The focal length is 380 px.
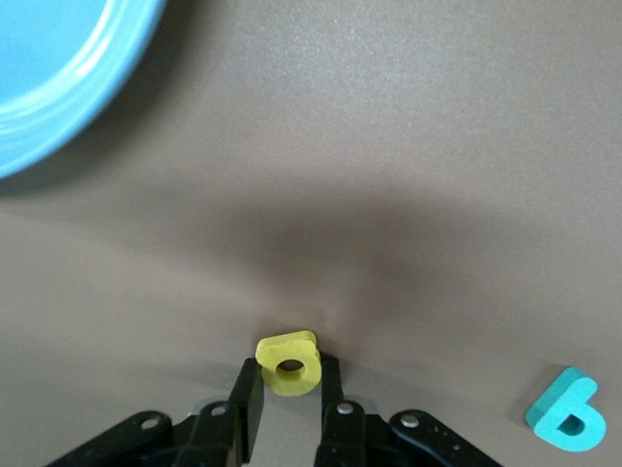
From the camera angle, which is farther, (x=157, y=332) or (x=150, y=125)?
(x=157, y=332)

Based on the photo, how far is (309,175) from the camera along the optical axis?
13.6 centimetres

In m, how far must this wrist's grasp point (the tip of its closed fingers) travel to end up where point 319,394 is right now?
0.014

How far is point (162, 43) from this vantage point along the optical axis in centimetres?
12.7

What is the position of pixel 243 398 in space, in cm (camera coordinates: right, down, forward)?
(-2.4, 5.5, 12.8)

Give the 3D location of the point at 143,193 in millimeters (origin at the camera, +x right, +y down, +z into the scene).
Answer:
(-65, -17, 142)

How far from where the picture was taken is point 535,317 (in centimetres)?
14.3

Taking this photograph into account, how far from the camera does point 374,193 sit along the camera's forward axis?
136 millimetres

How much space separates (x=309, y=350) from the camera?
0.146 meters

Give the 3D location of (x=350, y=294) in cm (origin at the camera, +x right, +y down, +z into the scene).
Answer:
(1.4, 2.2, 14.7)

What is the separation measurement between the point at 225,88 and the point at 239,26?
0.020 meters

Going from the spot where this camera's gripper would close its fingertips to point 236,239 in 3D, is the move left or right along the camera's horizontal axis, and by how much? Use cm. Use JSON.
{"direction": "left", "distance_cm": 1.9}

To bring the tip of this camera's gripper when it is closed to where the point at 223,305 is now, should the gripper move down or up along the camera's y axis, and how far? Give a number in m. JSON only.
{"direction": "up", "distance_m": 0.035}

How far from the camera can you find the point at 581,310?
141 millimetres

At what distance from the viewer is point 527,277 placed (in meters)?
0.139

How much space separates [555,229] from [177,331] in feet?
0.497

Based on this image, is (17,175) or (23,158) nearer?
(23,158)

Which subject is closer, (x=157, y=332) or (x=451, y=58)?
(x=451, y=58)

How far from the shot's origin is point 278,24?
124 mm

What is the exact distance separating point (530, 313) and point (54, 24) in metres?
0.195

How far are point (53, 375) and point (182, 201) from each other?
104 mm

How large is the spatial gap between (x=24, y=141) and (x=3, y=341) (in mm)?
99

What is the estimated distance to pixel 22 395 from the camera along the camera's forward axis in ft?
0.563

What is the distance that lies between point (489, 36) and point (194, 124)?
103 mm

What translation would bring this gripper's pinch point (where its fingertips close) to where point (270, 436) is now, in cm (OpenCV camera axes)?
(-0.9, 2.6, 0.2)
